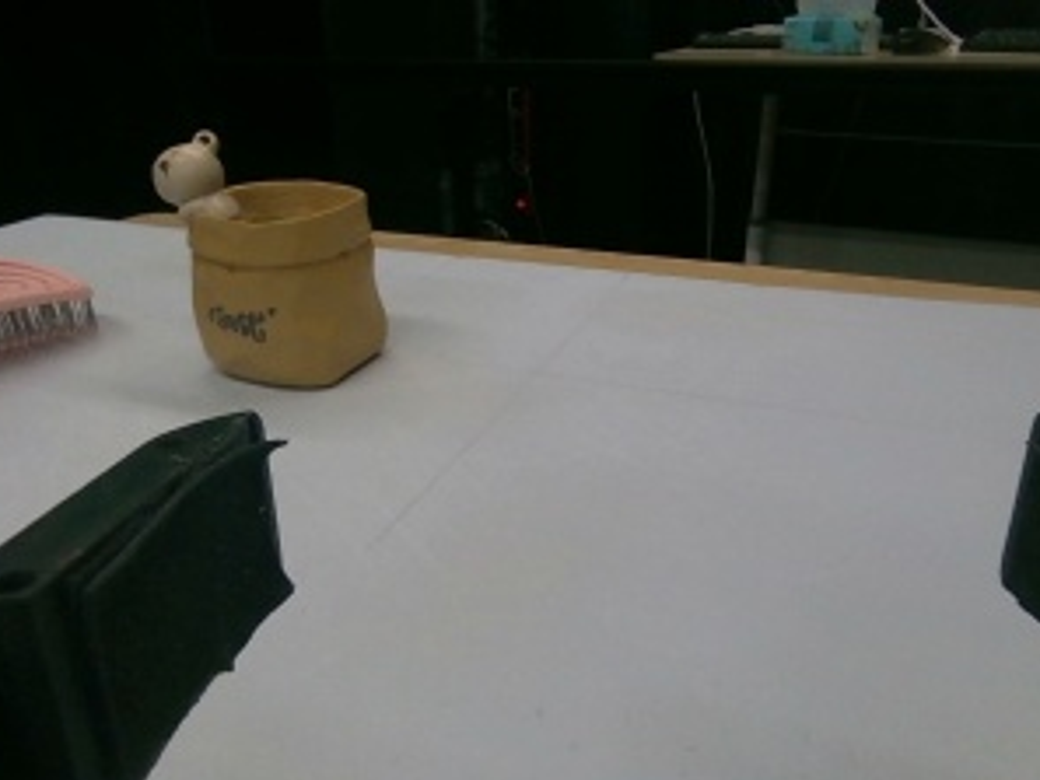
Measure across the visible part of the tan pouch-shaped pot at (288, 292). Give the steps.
Physical size ≈ 7.8 cm
Edge pixels: (194, 281), (369, 230)
Size in the image = √((369 − 194)² + (281 − 230)²) = 182 px
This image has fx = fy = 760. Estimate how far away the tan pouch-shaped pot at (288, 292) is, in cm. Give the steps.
Distance from the camera = focal length × physical size ÷ size in the image = 760 × 7.8 ÷ 182 = 32.6 cm
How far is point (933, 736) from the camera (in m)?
0.18
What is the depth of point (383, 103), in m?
1.58
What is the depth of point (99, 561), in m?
0.06
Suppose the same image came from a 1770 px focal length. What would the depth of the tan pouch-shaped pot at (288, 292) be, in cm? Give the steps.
Distance from the camera = focal length × physical size ÷ size in the image = 1770 × 7.8 ÷ 182 = 75.9 cm
